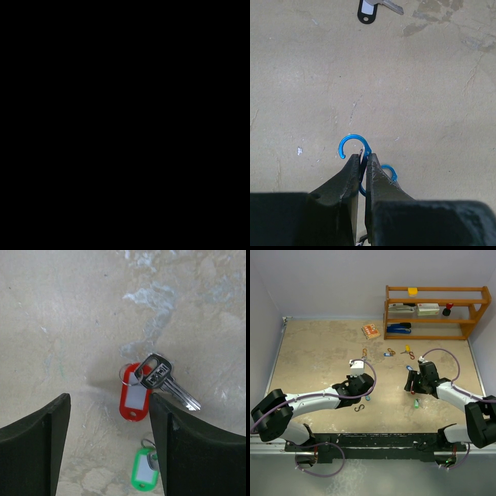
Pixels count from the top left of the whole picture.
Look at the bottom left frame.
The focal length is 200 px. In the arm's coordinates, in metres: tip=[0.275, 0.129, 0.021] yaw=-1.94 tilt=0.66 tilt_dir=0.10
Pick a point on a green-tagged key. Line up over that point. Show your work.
Green-tagged key: at (145, 470)
Going straight down, the gripper lands at: (114, 391)
Offset right in the image ≈ 0.028 m
Offset up in the image ≈ -0.072 m
Image right, in the arm's axes = (cos(yaw), sin(yaw)) = (cos(-1.94), sin(-1.94)) = (-0.361, -0.933)
Image up, in the arm's axes = (-sin(yaw), cos(yaw)) = (0.933, -0.361)
Move = offset right × image right + offset up × image up = 0.028 × (-0.361, -0.933) + (-0.072) × (0.933, -0.361) = (-0.077, 0.000) m
Target = tip + move = (0.275, 0.129) + (-0.077, 0.000) = (0.198, 0.129) m
Distance to move = √((-0.077)² + 0.000²) = 0.077 m
Lined up before moving (within 0.02 m)? 0.077 ≥ 0.02, so no
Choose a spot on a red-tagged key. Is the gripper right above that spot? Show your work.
Red-tagged key: at (134, 397)
Going straight down, the gripper lands at: (114, 391)
Offset right in the image ≈ 0.016 m
Offset up in the image ≈ -0.003 m
Image right, in the arm's axes = (cos(yaw), sin(yaw)) = (cos(-1.94), sin(-1.94)) = (-0.361, -0.933)
Image up, in the arm's axes = (-sin(yaw), cos(yaw)) = (0.933, -0.361)
Move = offset right × image right + offset up × image up = 0.016 × (-0.361, -0.933) + (-0.003) × (0.933, -0.361) = (-0.009, -0.014) m
Target = tip + move = (0.275, 0.129) + (-0.009, -0.014) = (0.266, 0.115) m
Distance to move = √((-0.009)² + (-0.014)²) = 0.017 m
Lined up (within 0.02 m)? 0.017 < 0.02, so yes
